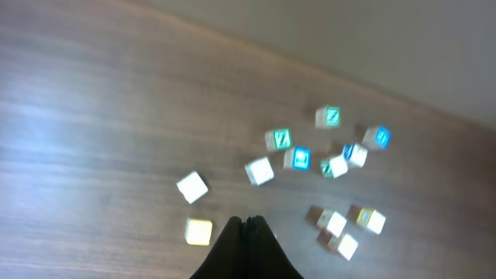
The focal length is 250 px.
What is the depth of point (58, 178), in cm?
31.8
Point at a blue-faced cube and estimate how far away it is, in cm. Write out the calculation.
Position in the image: (377, 135)
Endpoints: (371, 149), (382, 126)
Apparent size = sqrt((382 - 371)^2 + (149 - 126)^2) = 25 px
True size ≈ 4.8 cm
Depth = focal length * true size / apparent size = 250 * 4.8 / 25 = 48.0 cm
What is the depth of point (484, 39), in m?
0.339
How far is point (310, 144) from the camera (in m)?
0.448
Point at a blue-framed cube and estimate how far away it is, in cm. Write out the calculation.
Position in the image: (298, 154)
Endpoints: (284, 156), (310, 159)
Apparent size = sqrt((310 - 284)^2 + (159 - 156)^2) = 26 px
True size ≈ 4.2 cm
Depth = focal length * true size / apparent size = 250 * 4.2 / 26 = 40.4 cm
